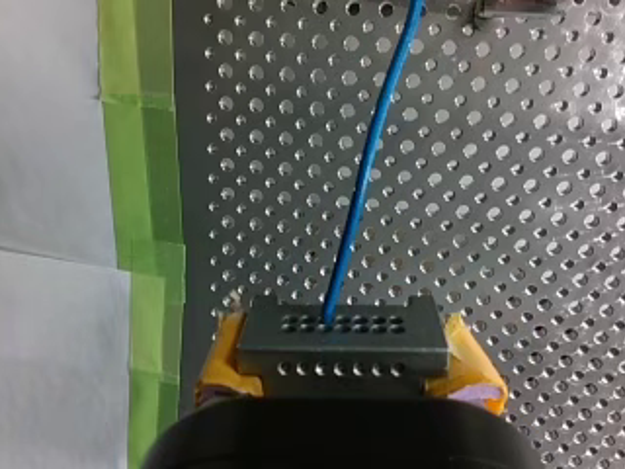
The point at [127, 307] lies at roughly 447 mm from the camera.
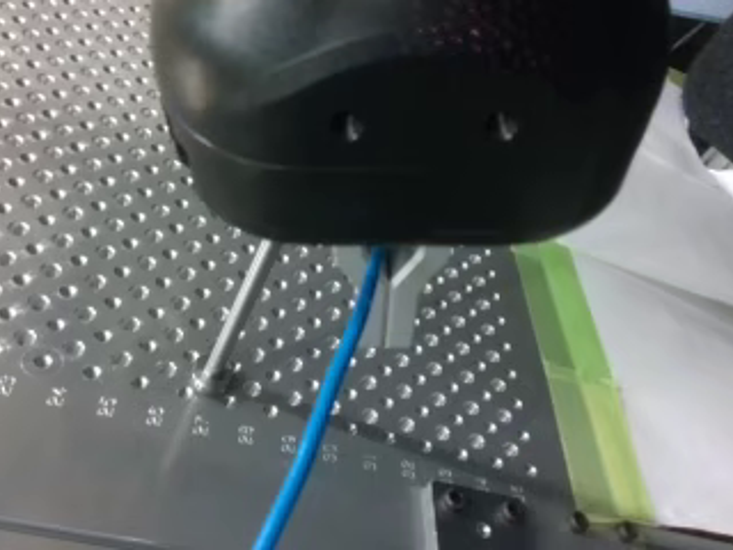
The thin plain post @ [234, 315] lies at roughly 278 mm from the camera.
